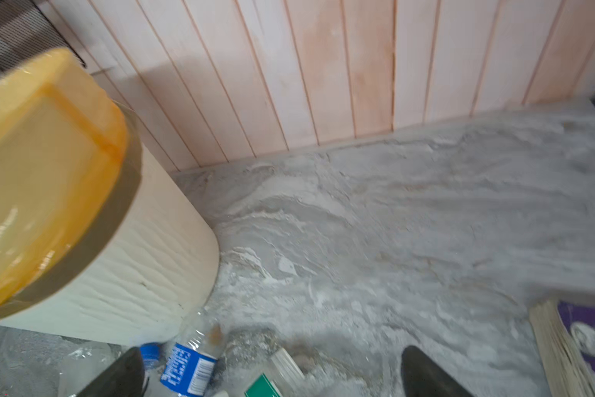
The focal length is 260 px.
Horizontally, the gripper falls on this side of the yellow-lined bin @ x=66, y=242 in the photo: right
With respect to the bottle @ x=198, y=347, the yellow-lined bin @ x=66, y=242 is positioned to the left in the frame.
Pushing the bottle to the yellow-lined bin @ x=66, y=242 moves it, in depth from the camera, closer
